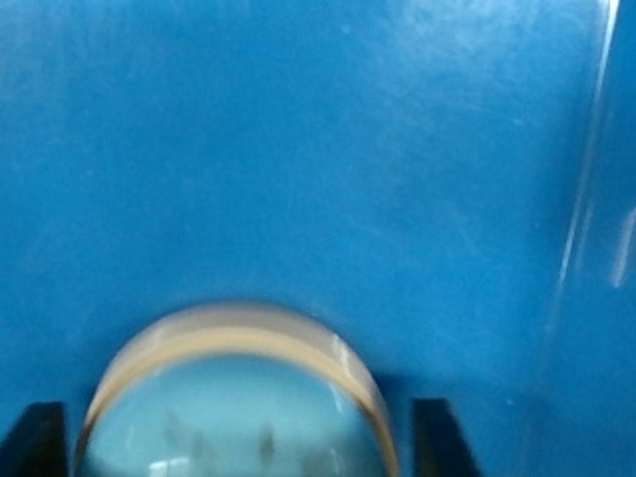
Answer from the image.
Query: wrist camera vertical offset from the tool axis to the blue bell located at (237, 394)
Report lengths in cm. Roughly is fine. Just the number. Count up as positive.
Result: +2
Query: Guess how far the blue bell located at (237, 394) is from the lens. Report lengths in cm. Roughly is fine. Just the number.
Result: 13
